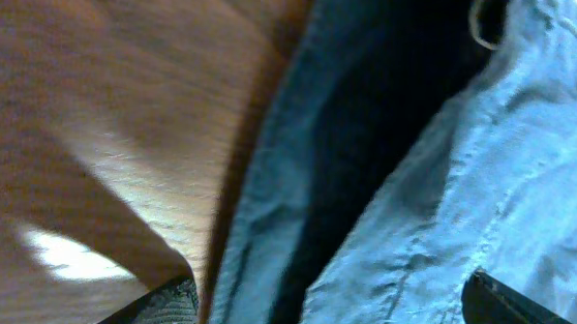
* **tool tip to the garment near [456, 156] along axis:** 0.061 meters
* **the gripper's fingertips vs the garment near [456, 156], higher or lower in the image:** lower
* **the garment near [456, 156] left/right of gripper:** right
